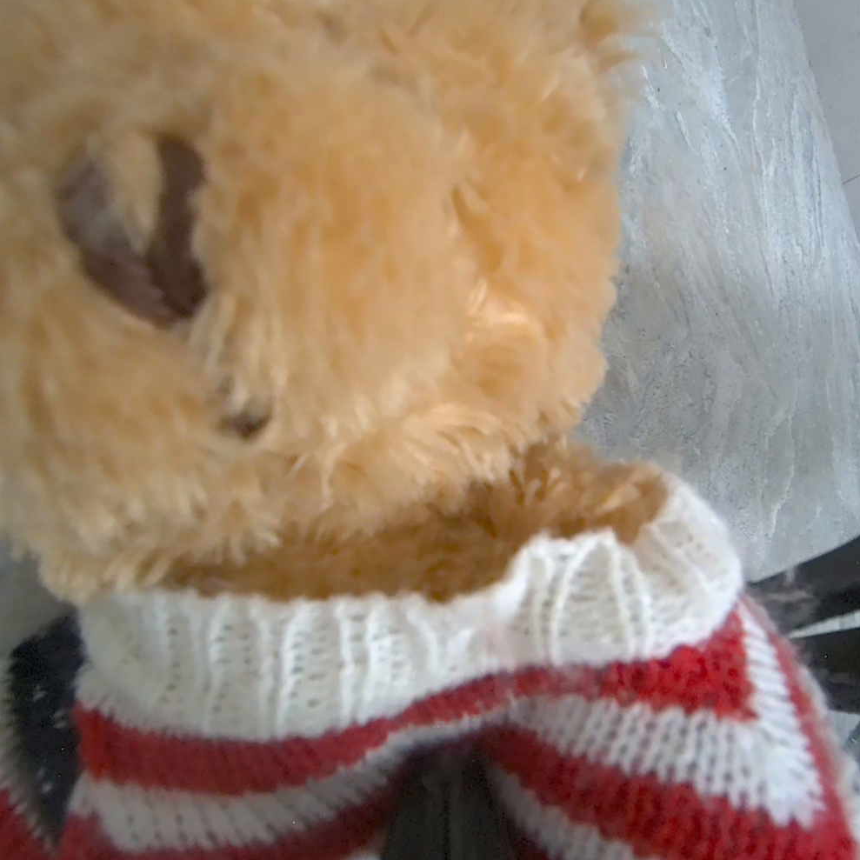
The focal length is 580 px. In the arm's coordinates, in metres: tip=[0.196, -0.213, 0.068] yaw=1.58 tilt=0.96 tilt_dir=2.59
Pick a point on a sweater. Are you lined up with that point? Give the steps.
Sweater: pixel (590, 677)
Where the gripper would land if it went straight down: (437, 786)
Offset right in the image ≈ -0.003 m
Offset up in the image ≈ 0.017 m
Image right, in the arm's axes = (cos(yaw), sin(yaw)) = (cos(1.58), sin(1.58)) = (-0.009, 1.000)
Image up, in the arm's axes = (-sin(yaw), cos(yaw)) = (-1.000, -0.009)
Move = offset right × image right + offset up × image up = -0.003 × (-0.009, 1.000) + 0.017 × (-1.000, -0.009) = (-0.017, -0.003) m
New position = tip + move = (0.196, -0.213) + (-0.017, -0.003) = (0.179, -0.216) m
Length of the move = √((-0.017)² + (-0.003)²) = 0.017 m
Lined up (within 0.02 m)? 0.017 < 0.02, so yes
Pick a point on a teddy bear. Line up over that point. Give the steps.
Teddy bear: pixel (225, 141)
Where the gripper would land if it went straight down: (437, 786)
Offset right in the image ≈ -0.052 m
Offset up in the image ≈ 0.066 m
Image right, in the arm's axes = (cos(yaw), sin(yaw)) = (cos(1.58), sin(1.58)) = (-0.009, 1.000)
Image up, in the arm's axes = (-sin(yaw), cos(yaw)) = (-1.000, -0.009)
Move = offset right × image right + offset up × image up = -0.052 × (-0.009, 1.000) + 0.066 × (-1.000, -0.009) = (-0.066, -0.053) m
New position = tip + move = (0.196, -0.213) + (-0.066, -0.053) = (0.130, -0.266) m
Length of the move = √((-0.066)² + (-0.053)²) = 0.085 m
Lined up to begin with (within 0.02 m)? 0.085 ≥ 0.02, so no
